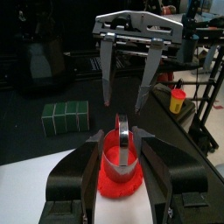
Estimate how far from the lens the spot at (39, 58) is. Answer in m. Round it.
From where the picture was taken, the spot at (39, 58) is about 0.36 m away.

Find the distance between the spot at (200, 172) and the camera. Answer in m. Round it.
From the lens, the spot at (200, 172) is about 0.07 m away.

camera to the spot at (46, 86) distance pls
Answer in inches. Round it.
The spot at (46, 86) sits 15 in from the camera.

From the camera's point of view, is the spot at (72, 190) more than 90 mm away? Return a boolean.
False

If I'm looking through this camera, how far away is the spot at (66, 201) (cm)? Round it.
Seen from the camera, the spot at (66, 201) lies at a depth of 7 cm.

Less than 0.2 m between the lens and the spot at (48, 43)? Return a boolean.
False

